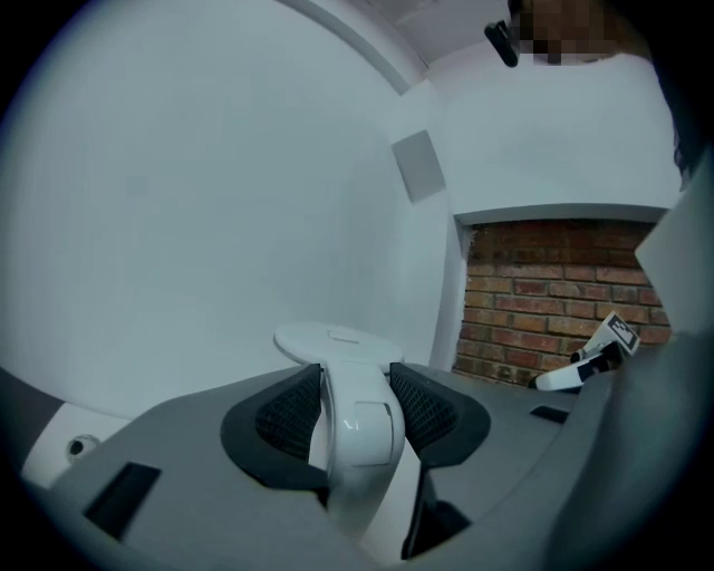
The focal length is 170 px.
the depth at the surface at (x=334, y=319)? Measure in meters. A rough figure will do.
Somewhere near 0.37 meters.
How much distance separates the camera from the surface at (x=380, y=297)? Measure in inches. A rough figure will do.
I'd estimate 19 inches.
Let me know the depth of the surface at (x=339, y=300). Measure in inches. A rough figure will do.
Estimated at 15 inches.
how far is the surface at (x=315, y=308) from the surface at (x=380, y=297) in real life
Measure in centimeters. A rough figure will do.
Estimated: 21 centimeters.
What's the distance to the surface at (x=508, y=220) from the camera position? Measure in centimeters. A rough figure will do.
About 43 centimeters.
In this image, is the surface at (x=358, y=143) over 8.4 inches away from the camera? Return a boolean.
true
